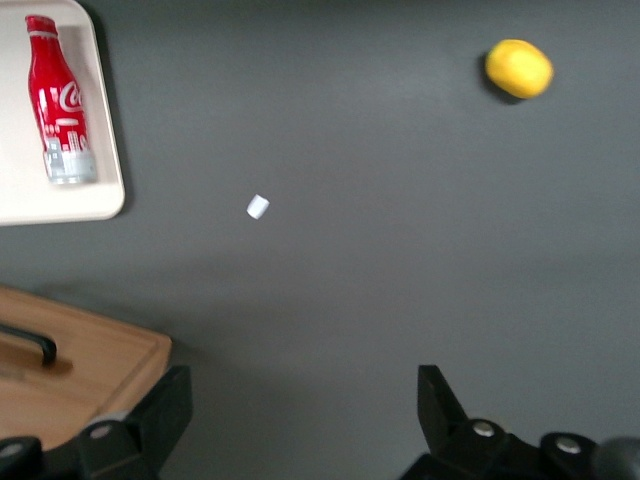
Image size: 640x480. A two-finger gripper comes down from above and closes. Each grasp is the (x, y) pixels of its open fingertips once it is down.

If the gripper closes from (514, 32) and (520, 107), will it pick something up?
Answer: Yes

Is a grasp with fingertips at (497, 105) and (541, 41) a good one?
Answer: Yes

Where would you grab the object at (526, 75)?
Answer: [[496, 97], [531, 42]]

